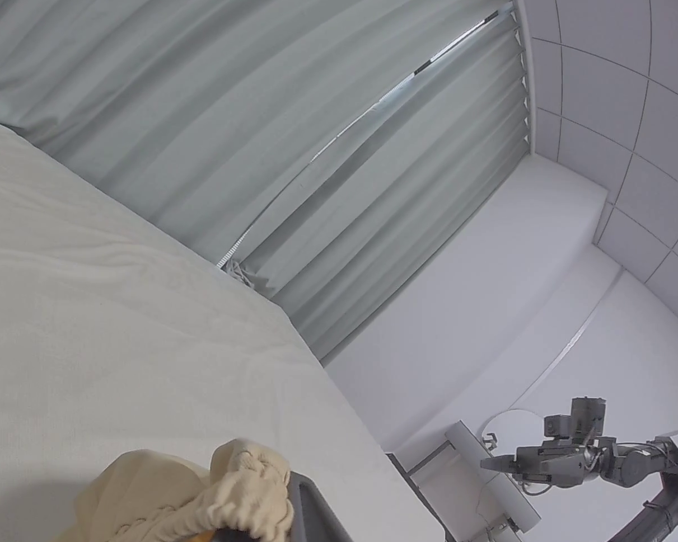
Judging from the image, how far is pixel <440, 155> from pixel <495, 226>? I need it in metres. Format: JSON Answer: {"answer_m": 0.94}
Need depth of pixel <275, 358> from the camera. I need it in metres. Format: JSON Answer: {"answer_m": 0.93}
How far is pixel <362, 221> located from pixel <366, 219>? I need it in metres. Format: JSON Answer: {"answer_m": 0.03}
